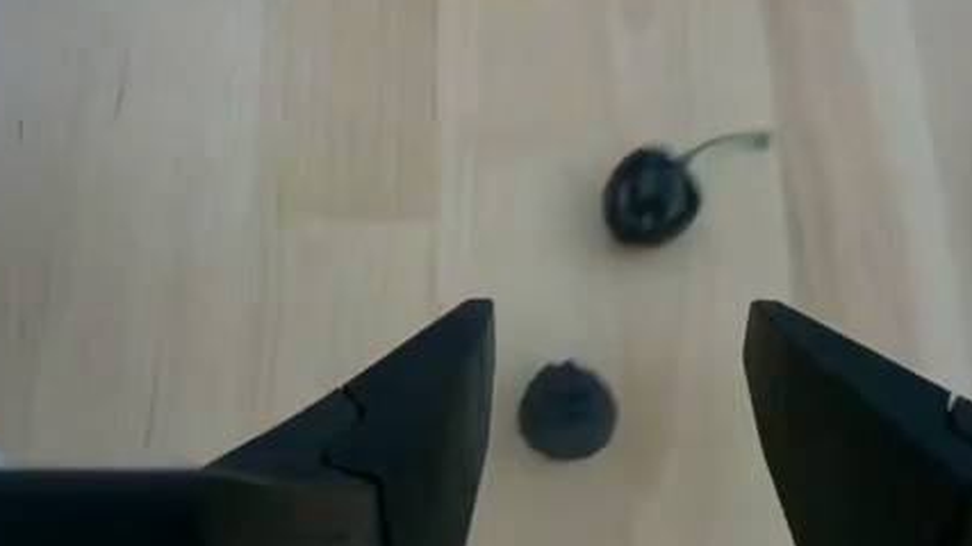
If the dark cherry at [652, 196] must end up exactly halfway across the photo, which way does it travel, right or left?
Left
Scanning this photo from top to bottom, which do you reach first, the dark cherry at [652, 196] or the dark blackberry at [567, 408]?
The dark cherry
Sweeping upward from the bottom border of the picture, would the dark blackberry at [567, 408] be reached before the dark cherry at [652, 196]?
Yes
